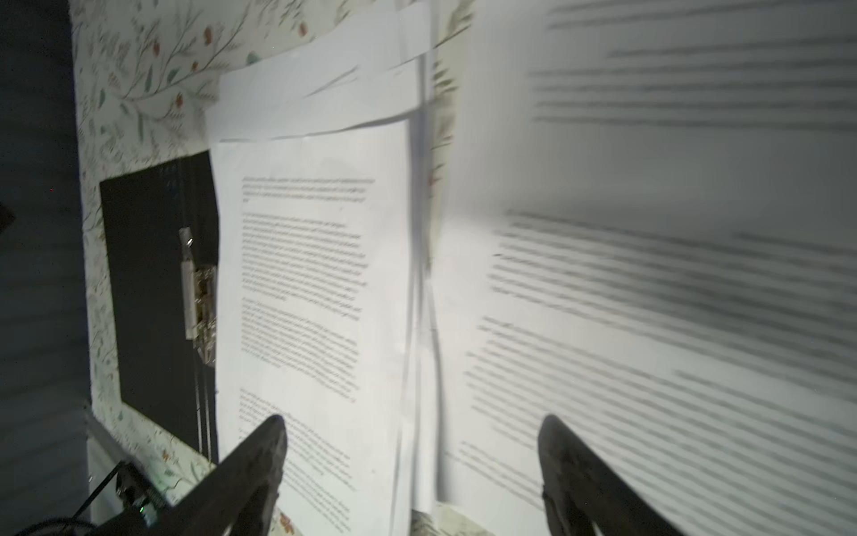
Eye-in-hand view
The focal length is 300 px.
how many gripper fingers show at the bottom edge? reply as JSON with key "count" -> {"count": 2}
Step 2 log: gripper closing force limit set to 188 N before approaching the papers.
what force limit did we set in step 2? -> 188 N
Give the vertical distance between the gripper's pointing direction and the loose sheet at x=650, y=278 in the hand-mounted camera view. -> up: 2.4 centimetres
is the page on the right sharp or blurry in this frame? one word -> Blurry
How far does the arm still need to advance before the fingertips are even with the loose sheet at x=650, y=278? -> 4.9 centimetres
Left/right offset of the loose sheet at x=650, y=278 with respect to the end effector? -> right: 10.3 centimetres
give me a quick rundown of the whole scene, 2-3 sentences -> Printed white pages lie over a surface with a floral pattern, with a black folder or board with a metal clip partly under them on the left. Another printed page fills the right side, close to the camera and out of focus. Dark gripper fingers poke in from the bottom, and there's a dark ridged surface along the left edge.
